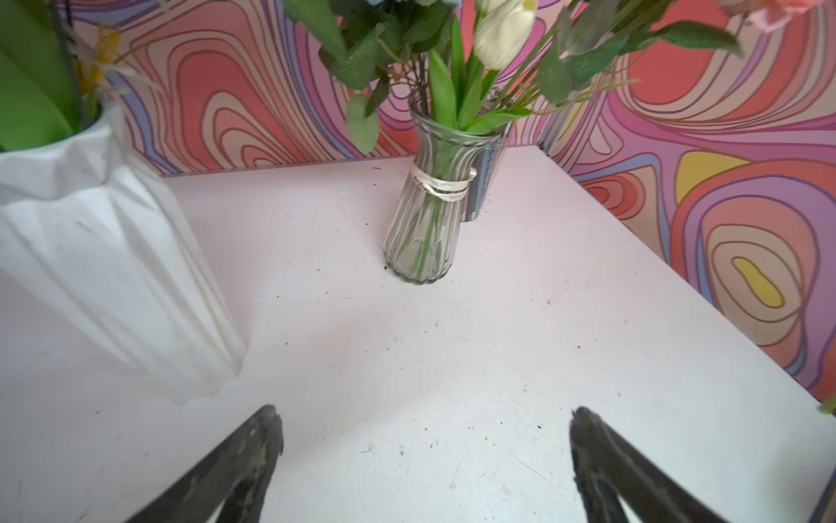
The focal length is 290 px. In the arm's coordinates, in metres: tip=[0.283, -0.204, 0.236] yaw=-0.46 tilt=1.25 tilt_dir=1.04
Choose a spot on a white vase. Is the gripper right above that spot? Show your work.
White vase: at (100, 247)
Where the gripper would land: (361, 508)
Offset right in the image: about -0.154 m
Offset up in the image: about 0.073 m
Image right, in the arm's axes = (cos(yaw), sin(yaw)) = (cos(-0.46), sin(-0.46)) = (0.896, -0.444)
Image up, in the arm's axes = (-sin(yaw), cos(yaw)) = (0.444, 0.896)
Move = offset right * image right + offset up * image up = -0.154 * (0.896, -0.444) + 0.073 * (0.444, 0.896) = (-0.106, 0.134) m
Target = tip + move = (0.283, -0.204) + (-0.106, 0.134) = (0.177, -0.070) m
Distance to move = sqrt((-0.106)^2 + 0.134^2) = 0.171 m
Lined up (within 0.02 m)? 0.171 >= 0.02, so no
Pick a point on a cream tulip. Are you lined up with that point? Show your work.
Cream tulip: at (503, 29)
Where the gripper would land: (361, 508)
Offset right in the image: about 0.038 m
Offset up in the image: about 0.196 m
Image right, in the arm's axes = (cos(yaw), sin(yaw)) = (cos(-0.46), sin(-0.46)) = (0.896, -0.444)
Image up, in the arm's axes = (-sin(yaw), cos(yaw)) = (0.444, 0.896)
Move = offset right * image right + offset up * image up = 0.038 * (0.896, -0.444) + 0.196 * (0.444, 0.896) = (0.121, 0.159) m
Target = tip + move = (0.283, -0.204) + (0.121, 0.159) = (0.404, -0.045) m
Distance to move = sqrt(0.121^2 + 0.159^2) = 0.200 m
Lined up (within 0.02 m)? 0.200 >= 0.02, so no
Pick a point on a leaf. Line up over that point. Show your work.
Leaf: at (686, 33)
Where the gripper would land: (361, 508)
Offset right in the image: about 0.123 m
Offset up in the image: about 0.159 m
Image right, in the arm's axes = (cos(yaw), sin(yaw)) = (cos(-0.46), sin(-0.46)) = (0.896, -0.444)
Image up, in the arm's axes = (-sin(yaw), cos(yaw)) = (0.444, 0.896)
Move = offset right * image right + offset up * image up = 0.123 * (0.896, -0.444) + 0.159 * (0.444, 0.896) = (0.181, 0.088) m
Target = tip + move = (0.283, -0.204) + (0.181, 0.088) = (0.464, -0.116) m
Distance to move = sqrt(0.181^2 + 0.088^2) = 0.201 m
Lined up to begin with (within 0.02 m)? 0.201 >= 0.02, so no
